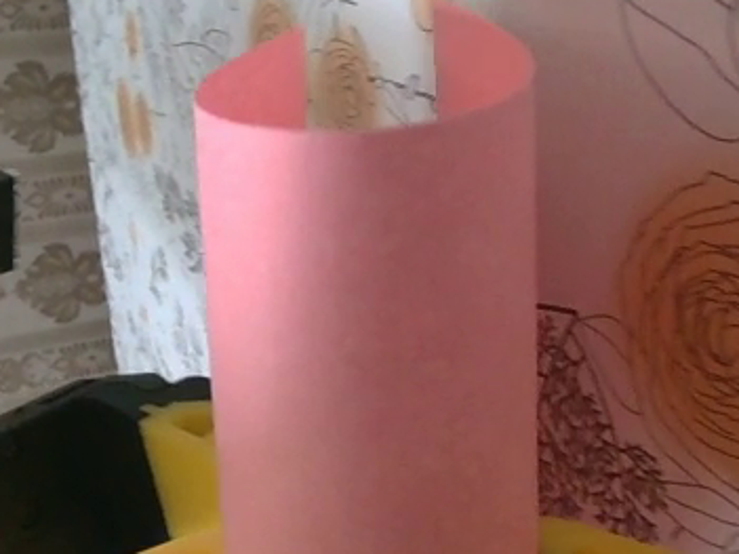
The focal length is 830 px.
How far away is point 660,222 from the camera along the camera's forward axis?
10.3 centimetres

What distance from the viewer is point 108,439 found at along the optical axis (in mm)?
188

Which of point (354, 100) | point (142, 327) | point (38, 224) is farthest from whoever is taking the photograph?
point (38, 224)

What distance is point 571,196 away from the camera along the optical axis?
118 mm

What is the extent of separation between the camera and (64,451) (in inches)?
7.47

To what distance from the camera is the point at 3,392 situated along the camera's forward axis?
2.190ft

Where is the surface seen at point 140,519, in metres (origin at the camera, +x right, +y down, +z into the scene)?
(-0.052, 0.055, 0.188)

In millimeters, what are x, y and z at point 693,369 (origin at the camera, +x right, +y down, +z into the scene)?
(41, 12, 103)

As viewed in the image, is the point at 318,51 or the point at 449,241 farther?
the point at 318,51

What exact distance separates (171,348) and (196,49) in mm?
179

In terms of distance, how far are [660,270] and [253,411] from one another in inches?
2.54

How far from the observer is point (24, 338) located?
661 mm

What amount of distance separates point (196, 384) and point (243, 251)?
14.6 centimetres

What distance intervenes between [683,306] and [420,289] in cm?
6.0

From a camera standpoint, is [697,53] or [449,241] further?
[697,53]

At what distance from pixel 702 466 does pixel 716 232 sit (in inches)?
1.22

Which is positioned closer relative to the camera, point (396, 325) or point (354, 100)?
point (396, 325)

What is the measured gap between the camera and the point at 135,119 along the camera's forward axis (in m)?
0.381

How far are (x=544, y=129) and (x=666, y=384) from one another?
4.0cm

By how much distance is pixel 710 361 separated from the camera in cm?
10.1

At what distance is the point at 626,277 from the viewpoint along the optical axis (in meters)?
0.111

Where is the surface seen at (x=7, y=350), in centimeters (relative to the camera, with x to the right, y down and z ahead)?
(-28.8, 5.8, 65.8)

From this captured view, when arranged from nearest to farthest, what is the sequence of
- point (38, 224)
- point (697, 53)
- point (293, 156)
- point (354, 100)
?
point (293, 156), point (697, 53), point (354, 100), point (38, 224)
